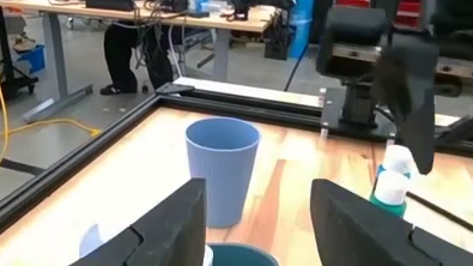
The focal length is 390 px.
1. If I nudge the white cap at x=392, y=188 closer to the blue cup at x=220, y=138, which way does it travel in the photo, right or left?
left
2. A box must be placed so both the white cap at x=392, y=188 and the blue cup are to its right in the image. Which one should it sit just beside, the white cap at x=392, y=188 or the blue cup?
the blue cup
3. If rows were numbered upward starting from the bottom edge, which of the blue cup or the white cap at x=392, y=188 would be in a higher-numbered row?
the blue cup
